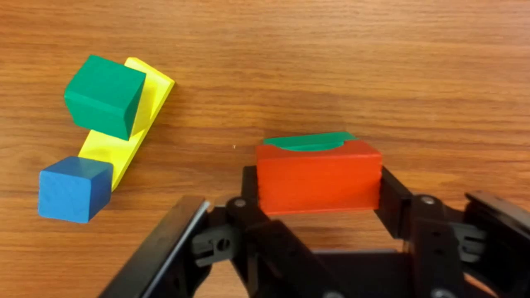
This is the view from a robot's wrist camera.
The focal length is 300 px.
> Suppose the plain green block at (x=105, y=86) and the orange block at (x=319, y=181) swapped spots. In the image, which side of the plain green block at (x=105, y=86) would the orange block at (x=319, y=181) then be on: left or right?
left
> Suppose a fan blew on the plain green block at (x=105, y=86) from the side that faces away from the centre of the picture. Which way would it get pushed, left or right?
right
